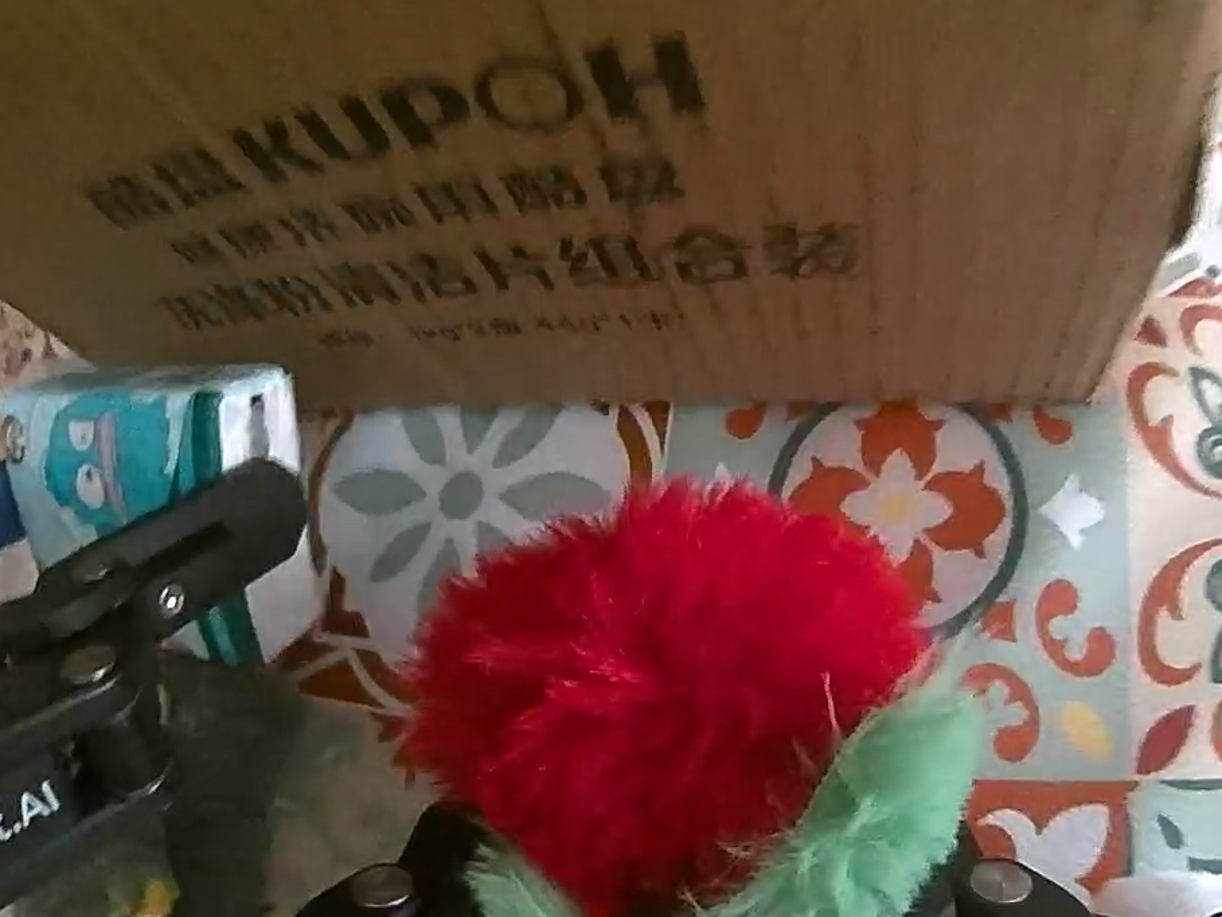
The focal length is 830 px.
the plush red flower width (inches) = 2.0
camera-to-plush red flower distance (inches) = 3.4
